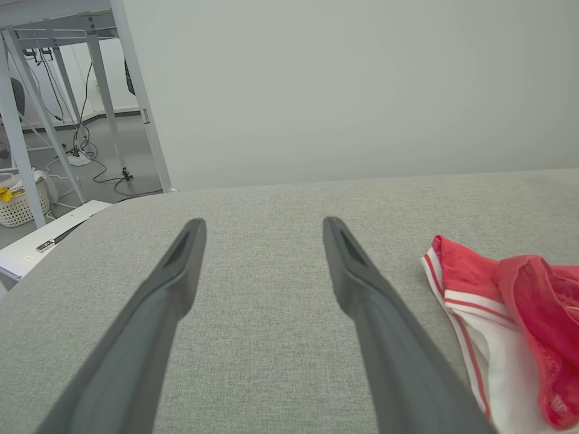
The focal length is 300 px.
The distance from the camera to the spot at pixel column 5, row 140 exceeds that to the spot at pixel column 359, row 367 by fifty-seven inches.
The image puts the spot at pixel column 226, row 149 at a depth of twenty-six inches.
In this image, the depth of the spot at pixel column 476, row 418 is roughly two inches.
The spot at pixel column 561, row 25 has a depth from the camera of twenty inches.
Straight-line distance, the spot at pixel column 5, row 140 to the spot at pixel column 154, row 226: eighty-seven inches.
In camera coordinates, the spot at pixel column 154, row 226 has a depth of fourteen inches.
